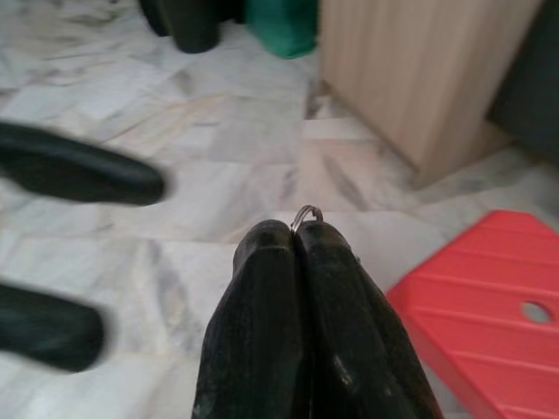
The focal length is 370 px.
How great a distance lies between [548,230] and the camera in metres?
0.524

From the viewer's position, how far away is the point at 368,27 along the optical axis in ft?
3.279

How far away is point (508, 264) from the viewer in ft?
1.620

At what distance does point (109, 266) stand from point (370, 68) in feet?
3.103

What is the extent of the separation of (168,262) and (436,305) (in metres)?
0.762

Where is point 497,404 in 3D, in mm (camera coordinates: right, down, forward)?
(238, 213, 397)

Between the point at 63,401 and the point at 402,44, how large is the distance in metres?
1.175

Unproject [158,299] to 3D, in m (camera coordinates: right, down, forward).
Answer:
(-0.319, 0.238, 0.963)

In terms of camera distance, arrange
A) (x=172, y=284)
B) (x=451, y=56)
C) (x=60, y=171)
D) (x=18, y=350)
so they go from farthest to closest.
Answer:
1. (x=172, y=284)
2. (x=451, y=56)
3. (x=60, y=171)
4. (x=18, y=350)

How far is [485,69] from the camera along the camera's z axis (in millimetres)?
851

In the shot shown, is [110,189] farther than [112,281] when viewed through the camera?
No

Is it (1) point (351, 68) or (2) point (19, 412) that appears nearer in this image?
(2) point (19, 412)

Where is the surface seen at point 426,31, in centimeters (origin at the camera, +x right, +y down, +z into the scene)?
(34.1, -41.2, 83.7)

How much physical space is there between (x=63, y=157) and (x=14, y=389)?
100.3 centimetres

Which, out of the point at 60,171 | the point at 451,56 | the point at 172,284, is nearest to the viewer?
the point at 60,171

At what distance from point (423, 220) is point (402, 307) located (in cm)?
65.3

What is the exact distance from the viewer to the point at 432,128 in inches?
37.30

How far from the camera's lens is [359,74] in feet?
3.733

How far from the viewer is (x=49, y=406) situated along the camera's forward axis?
832 mm

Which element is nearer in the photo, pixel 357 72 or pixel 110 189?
pixel 110 189

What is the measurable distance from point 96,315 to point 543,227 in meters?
0.602

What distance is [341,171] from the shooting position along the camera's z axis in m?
1.193

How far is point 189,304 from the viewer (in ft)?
3.121
